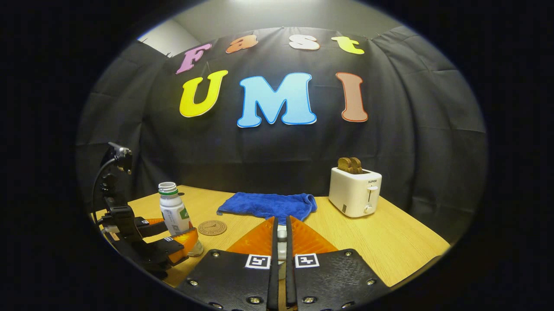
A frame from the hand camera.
The segment joining the coaster at (212, 227) and the surface at (197, 125) has a length of 24.8 in.
The segment joining the surface at (194, 162) and the surface at (210, 202) has a length of 12.1 in.
The segment joining the surface at (323, 245) and the surface at (327, 225) has a length of 14.4 in.
